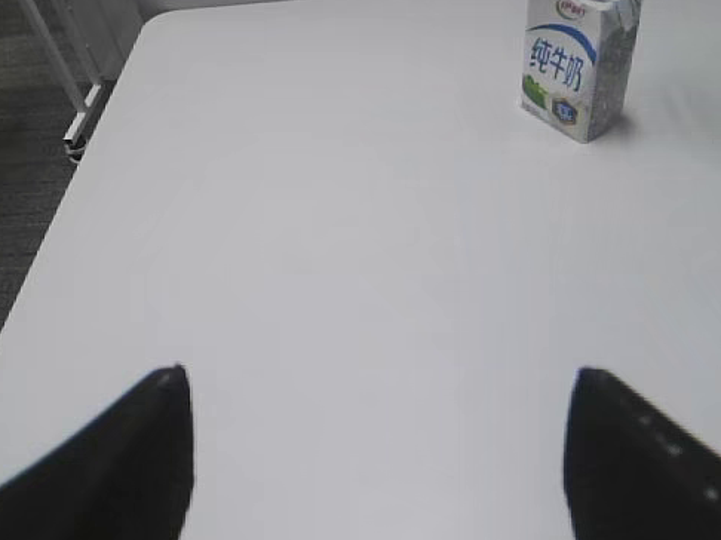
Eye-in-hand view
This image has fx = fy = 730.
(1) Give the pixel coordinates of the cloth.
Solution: no cloth visible
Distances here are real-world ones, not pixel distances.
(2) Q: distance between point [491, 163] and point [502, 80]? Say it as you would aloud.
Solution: ninety-two millimetres
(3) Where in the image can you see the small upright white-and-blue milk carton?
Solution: [580, 48]
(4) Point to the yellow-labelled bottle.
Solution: yellow-labelled bottle not found
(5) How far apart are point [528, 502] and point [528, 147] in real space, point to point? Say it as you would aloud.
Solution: two hundred forty-five millimetres
